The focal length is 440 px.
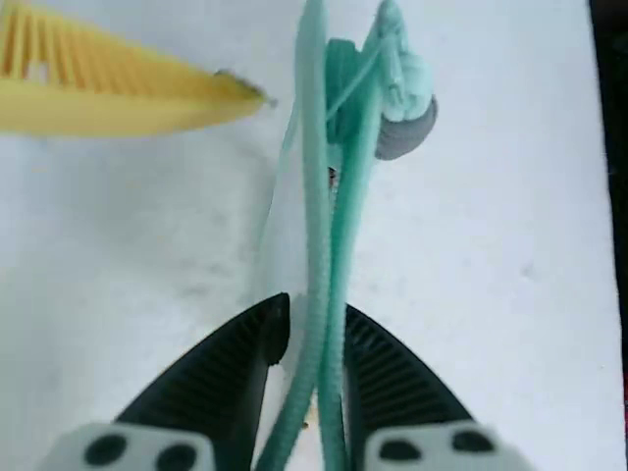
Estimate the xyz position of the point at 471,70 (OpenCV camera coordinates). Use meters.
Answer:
(0.119, -0.134, 0.359)

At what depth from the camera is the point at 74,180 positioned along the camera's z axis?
263mm

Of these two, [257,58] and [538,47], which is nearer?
[257,58]

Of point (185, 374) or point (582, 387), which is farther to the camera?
point (582, 387)

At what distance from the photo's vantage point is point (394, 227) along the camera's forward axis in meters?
0.337

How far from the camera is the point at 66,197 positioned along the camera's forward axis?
26.1cm

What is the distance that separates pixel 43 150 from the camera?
0.844 ft

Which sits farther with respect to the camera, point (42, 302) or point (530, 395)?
point (530, 395)

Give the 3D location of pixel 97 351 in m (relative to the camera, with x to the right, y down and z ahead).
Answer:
(-0.137, 0.070, 0.269)

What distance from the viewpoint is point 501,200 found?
371 millimetres

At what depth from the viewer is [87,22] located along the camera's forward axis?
265 mm

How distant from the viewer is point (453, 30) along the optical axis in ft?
1.160

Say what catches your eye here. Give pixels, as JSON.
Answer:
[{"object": "pouch", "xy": [323, 245]}]

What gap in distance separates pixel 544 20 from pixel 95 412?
1.497 feet

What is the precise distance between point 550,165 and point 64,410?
40.9 centimetres

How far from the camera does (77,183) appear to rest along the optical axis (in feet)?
0.864

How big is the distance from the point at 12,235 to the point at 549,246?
398mm

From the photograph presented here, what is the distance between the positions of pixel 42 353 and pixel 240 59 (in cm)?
21.9
